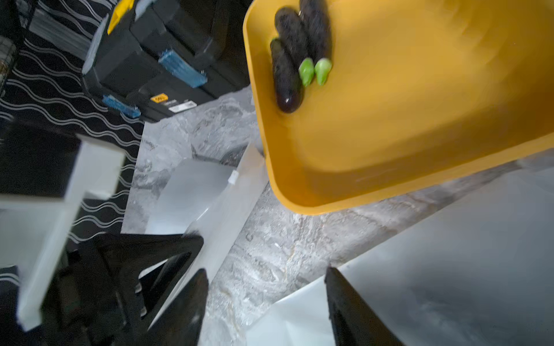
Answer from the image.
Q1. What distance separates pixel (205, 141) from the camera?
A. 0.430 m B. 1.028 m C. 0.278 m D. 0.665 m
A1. A

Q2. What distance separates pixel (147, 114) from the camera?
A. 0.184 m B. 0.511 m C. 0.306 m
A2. B

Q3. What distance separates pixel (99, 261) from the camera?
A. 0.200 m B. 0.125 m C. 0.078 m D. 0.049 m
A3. B

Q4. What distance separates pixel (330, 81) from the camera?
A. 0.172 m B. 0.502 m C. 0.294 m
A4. C

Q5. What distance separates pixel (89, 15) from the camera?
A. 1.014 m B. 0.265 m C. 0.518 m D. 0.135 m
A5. C

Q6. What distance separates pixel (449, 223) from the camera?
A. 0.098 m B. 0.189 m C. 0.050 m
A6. B

